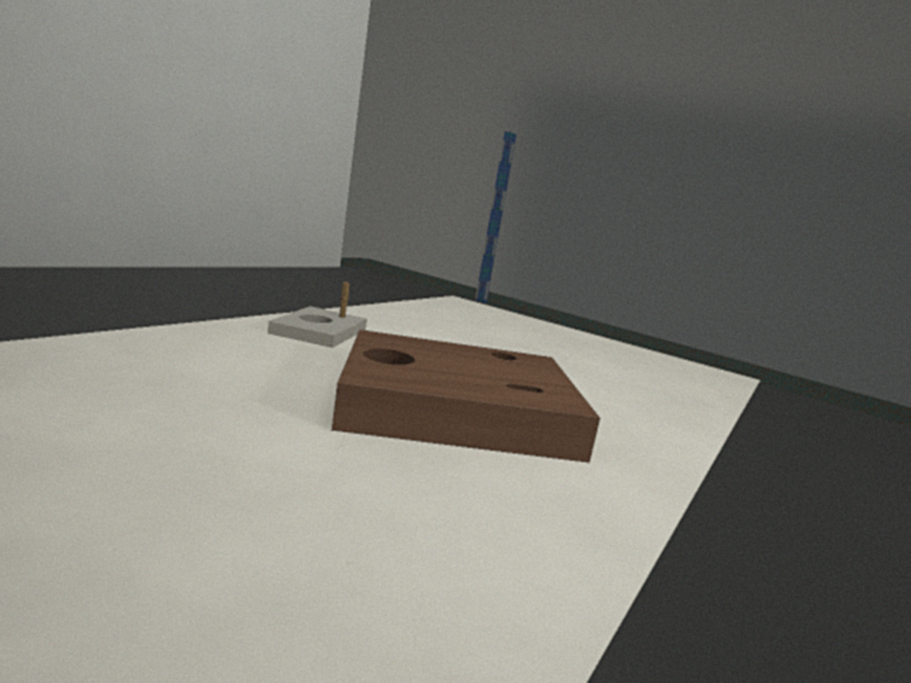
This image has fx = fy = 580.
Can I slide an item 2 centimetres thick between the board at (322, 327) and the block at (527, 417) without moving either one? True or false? true
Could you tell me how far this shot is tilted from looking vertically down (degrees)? 76 degrees
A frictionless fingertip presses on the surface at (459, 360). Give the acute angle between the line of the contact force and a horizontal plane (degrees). 90 degrees
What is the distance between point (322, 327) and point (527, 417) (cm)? 22 centimetres
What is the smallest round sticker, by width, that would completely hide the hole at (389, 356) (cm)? 3 centimetres
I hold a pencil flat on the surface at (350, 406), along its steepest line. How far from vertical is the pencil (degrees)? 0 degrees
